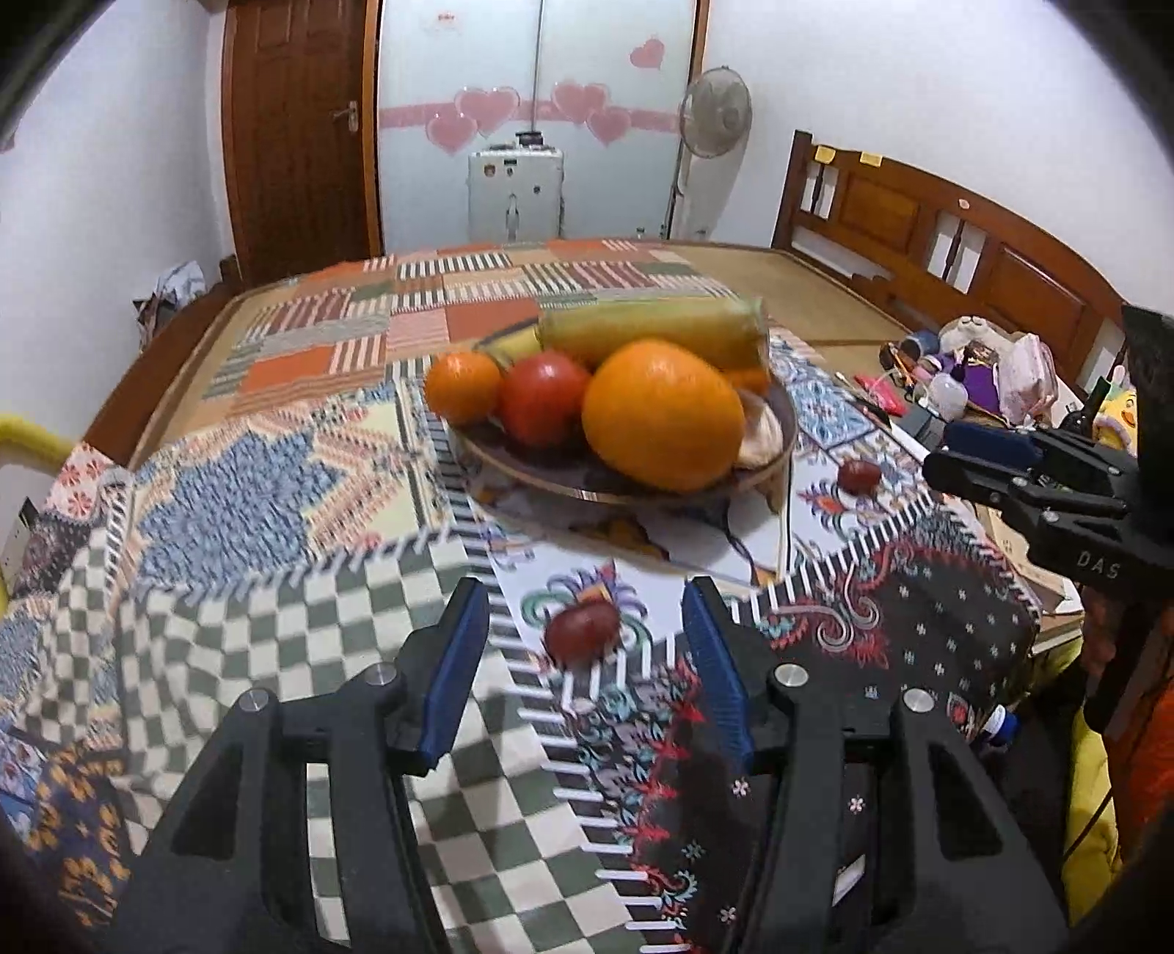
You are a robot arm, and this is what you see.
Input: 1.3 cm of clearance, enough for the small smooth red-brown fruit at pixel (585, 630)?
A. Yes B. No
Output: B.
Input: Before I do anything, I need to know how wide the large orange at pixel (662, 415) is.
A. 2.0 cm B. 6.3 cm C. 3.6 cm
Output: B.
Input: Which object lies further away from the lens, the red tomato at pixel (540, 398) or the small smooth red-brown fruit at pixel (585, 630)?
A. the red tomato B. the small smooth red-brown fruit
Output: A.
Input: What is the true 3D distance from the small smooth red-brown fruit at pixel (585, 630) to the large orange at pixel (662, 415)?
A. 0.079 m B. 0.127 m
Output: A.
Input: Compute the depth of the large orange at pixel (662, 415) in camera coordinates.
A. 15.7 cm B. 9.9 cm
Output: A.
